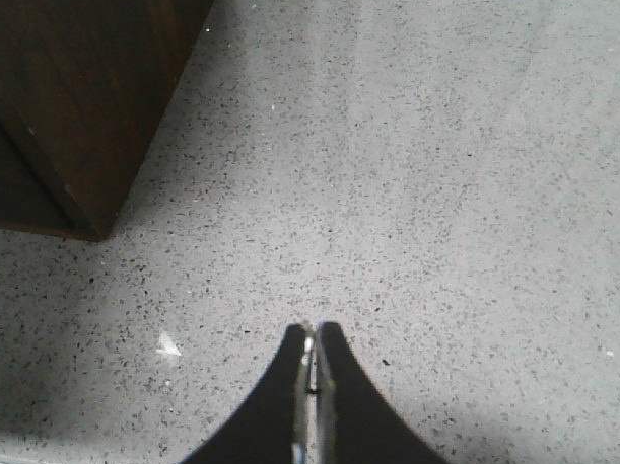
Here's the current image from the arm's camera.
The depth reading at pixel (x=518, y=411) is 242 mm.
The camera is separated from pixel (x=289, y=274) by 280 mm.
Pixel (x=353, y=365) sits 94 mm from the camera.
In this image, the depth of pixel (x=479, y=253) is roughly 288 mm.
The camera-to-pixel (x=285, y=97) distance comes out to 353 mm.
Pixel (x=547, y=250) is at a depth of 288 mm.
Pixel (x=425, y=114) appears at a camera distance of 346 mm.
